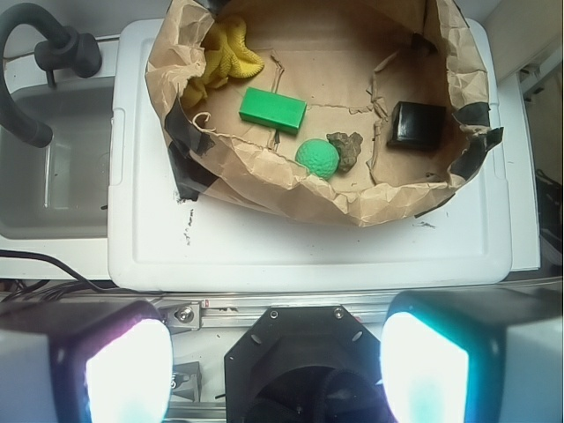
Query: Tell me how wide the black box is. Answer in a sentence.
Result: From the image, the width of the black box is estimated at 4.8 centimeters.
